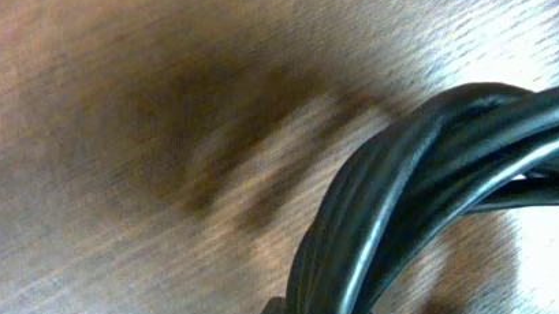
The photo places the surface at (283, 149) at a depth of 10.5 cm.
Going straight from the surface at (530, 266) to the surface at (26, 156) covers 13.8 cm.
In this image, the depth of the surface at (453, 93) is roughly 8.2 cm.
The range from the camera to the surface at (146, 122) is 9.8 cm.
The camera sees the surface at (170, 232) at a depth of 10.4 cm.
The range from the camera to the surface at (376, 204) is 7.4 cm.
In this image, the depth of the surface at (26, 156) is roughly 9.5 cm.
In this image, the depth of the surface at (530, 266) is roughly 12.9 cm.
